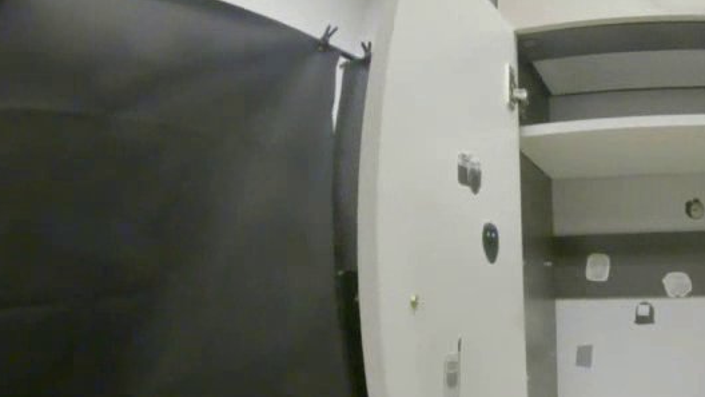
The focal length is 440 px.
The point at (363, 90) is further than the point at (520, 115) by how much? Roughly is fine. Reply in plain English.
About 754mm.

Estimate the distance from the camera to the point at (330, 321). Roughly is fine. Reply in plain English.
Somewhere near 1024mm.

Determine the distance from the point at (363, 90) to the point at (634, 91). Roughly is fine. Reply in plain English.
I'd say 775mm.

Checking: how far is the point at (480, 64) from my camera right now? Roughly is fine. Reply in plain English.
Estimated at 368mm.

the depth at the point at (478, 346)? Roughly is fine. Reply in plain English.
The depth is 303mm.

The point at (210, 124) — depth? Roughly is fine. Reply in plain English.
Its depth is about 904mm.

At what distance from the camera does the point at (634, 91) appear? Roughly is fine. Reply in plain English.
585mm.

